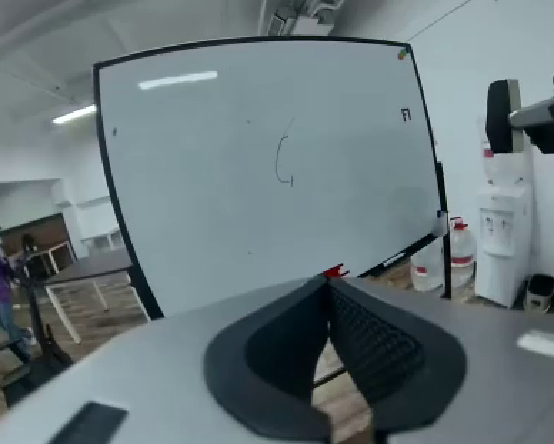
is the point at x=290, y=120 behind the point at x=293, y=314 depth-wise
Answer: Yes
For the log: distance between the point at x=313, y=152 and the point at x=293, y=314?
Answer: 63.1 cm
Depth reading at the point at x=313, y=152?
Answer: 65.8 cm
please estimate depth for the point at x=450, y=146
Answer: 144.6 cm
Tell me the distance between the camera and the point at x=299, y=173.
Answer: 66.4 cm
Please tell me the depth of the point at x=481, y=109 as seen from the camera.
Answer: 101.3 cm
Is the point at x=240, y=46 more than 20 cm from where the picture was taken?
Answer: Yes
